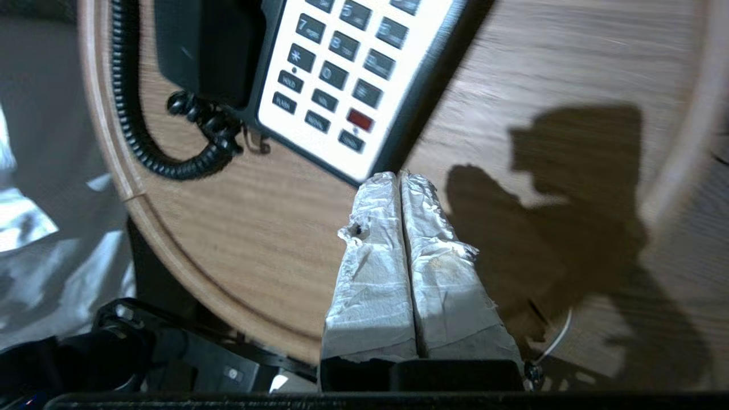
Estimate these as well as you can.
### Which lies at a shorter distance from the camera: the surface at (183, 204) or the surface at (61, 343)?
the surface at (183, 204)

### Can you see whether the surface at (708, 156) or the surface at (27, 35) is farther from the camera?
the surface at (27, 35)

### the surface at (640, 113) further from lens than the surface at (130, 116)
nope

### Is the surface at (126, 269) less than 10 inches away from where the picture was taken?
nope

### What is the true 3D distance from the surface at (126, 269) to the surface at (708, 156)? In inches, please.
31.9 inches

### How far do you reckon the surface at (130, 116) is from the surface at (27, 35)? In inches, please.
14.8 inches

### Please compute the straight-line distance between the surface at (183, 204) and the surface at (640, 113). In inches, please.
11.3 inches

